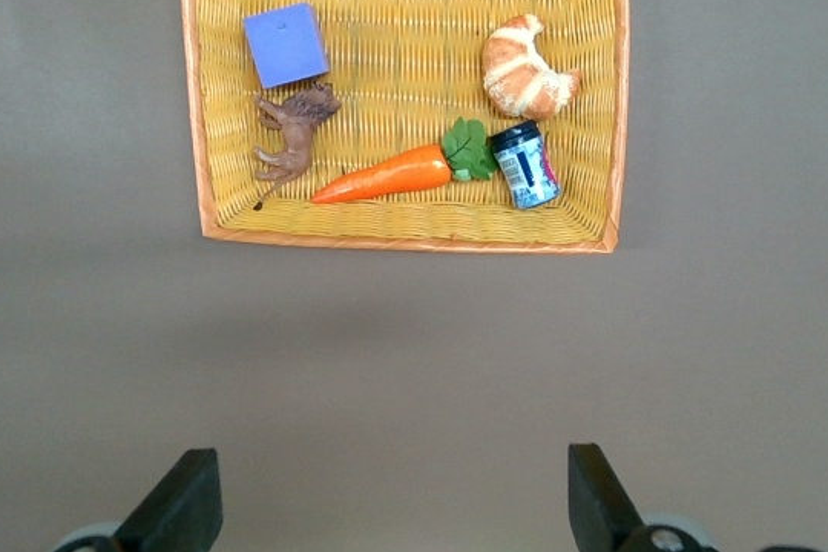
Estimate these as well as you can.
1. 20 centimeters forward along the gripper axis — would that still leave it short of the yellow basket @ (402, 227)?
yes
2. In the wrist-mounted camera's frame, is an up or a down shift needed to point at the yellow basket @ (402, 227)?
up
